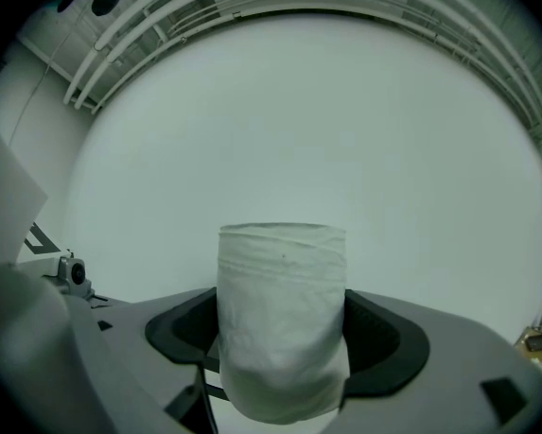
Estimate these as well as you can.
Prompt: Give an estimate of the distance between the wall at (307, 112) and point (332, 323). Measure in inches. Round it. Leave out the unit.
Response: 12

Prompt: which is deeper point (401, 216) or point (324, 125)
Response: point (324, 125)

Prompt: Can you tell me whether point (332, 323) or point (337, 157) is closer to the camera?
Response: point (332, 323)

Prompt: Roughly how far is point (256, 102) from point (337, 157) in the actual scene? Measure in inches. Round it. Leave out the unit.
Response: 8

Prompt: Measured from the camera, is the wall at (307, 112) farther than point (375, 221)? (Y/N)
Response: Y

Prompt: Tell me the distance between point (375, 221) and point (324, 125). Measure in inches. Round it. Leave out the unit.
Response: 7

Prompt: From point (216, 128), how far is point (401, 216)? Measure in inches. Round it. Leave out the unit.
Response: 15

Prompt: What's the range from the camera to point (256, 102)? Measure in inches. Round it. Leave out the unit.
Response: 10

